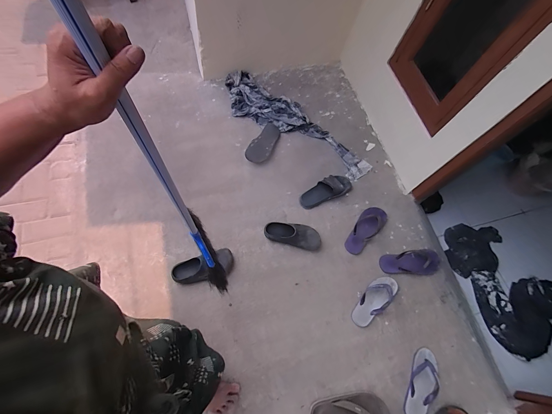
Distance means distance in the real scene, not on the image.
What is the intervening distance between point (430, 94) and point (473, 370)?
3.607 feet

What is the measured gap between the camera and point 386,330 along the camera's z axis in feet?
3.503

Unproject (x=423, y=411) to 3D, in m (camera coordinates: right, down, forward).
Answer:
(0.520, 0.722, 0.958)

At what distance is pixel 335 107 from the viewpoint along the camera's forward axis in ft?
4.906

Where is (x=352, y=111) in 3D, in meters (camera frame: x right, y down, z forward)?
(0.423, -0.524, 1.491)

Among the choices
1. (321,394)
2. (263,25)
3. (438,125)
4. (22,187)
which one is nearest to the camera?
(321,394)

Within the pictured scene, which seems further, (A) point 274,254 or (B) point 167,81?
(B) point 167,81

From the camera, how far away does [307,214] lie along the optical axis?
4.087 feet

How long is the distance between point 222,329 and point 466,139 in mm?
1150

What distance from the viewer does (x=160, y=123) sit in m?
1.354

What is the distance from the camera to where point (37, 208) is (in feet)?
3.967

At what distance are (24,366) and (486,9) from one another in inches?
74.66

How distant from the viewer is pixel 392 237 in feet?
4.009

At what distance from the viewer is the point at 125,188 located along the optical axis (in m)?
1.235

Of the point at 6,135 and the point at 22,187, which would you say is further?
the point at 22,187

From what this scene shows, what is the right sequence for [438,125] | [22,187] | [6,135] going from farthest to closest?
[22,187], [438,125], [6,135]

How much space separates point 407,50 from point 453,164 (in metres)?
0.542

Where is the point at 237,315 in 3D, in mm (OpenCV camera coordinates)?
(-151, 430, 1071)

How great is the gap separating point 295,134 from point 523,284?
1324 millimetres

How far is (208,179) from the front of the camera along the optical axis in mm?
1273

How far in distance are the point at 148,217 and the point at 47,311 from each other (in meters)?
1.104

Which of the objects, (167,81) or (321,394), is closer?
(321,394)

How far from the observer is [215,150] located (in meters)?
1.346
